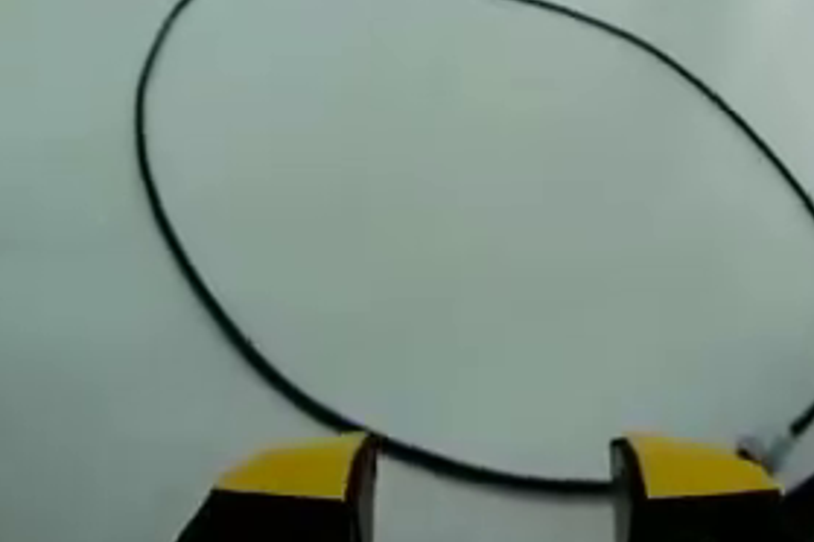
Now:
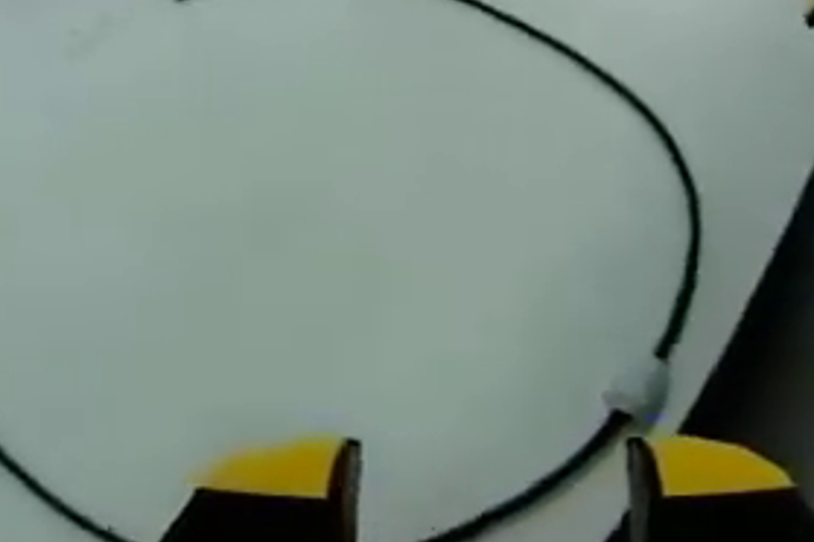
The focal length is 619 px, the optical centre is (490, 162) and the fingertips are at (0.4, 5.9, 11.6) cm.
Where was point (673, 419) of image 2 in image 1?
[784, 482]
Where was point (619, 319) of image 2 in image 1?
[763, 394]
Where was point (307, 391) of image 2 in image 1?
[483, 351]
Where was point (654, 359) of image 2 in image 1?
[788, 430]
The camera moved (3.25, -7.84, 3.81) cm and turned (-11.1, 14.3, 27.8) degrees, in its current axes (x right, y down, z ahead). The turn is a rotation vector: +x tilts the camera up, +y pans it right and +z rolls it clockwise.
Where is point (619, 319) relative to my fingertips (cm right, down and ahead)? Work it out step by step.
Same point in image 1: (763, 394)
Lens distortion: significant, but it mostly cancels in the depth
With the camera's turn undone = (763, 394) rotated by (11.1, -14.3, -27.8) degrees = (632, 156)
Shift in y = 156 − 319 = -163 px
Pixels from centre = 156 − 162 = -6 px
Depth = (focal length × move down − pixels from centre × move ahead) ÷ shift = (619 × (-7.84) − (-6) × 3.81) ÷ (-163) = (-4852.96 − (-22.86)) ÷ (-163) = -4830.1 ÷ (-163) = 29.6 cm
Right of the camera ≈ 6.4 cm
Down from the camera ≈ 7.8 cm
Offset = (right, down, depth) − fingertips = (6.4, 7.8, 29.6) − (0.4, 5.9, 11.6) = (6.0, 1.9, 18.0) cm
Is that point where the fingertips would close? no
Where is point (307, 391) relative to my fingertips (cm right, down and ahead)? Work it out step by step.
Same point in image 1: (483, 351)
Lens distortion: too large to triangulate
Depth ≈ 27.4 cm
Right of the camera ≈ -8.8 cm
Down from the camera ≈ 11.0 cm
Offset = (right, down, depth) − fingertips = (-8.8, 11.0, 27.4) − (0.4, 5.9, 11.6) = (-9.2, 5.1, 15.8) cm
Is that point where the fingertips would close? no
